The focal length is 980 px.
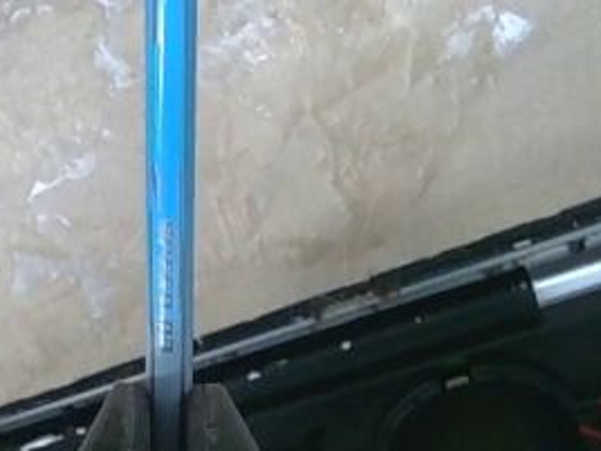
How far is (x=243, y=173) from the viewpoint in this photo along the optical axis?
0.963ft

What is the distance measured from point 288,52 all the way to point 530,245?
99 millimetres

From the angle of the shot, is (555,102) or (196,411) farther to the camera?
(555,102)

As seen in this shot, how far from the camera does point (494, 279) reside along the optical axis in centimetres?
31.6

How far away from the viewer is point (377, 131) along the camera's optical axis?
0.948ft

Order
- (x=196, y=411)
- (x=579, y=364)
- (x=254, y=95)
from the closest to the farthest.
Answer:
(x=196, y=411), (x=254, y=95), (x=579, y=364)

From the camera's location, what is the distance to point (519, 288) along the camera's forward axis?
314 mm

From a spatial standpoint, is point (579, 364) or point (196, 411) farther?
point (579, 364)

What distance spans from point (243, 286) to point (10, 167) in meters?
0.082

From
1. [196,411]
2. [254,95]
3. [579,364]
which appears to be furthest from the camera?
[579,364]

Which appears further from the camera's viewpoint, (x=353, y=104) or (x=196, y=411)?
(x=353, y=104)

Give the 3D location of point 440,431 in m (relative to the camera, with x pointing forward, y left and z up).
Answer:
(0.295, -0.041, -0.062)

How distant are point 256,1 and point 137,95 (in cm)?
4.3

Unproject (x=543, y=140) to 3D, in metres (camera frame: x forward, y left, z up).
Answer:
(0.294, -0.069, 0.024)

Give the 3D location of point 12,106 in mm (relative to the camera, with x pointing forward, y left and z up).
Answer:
(278, 84, 34)

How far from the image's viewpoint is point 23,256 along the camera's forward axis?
30.3cm

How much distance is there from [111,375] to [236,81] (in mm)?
114

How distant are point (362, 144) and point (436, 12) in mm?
42

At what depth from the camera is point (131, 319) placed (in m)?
0.317

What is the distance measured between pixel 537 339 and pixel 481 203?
1.92 inches

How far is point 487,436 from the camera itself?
286 mm

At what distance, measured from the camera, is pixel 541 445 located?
283mm

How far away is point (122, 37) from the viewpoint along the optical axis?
27.0cm
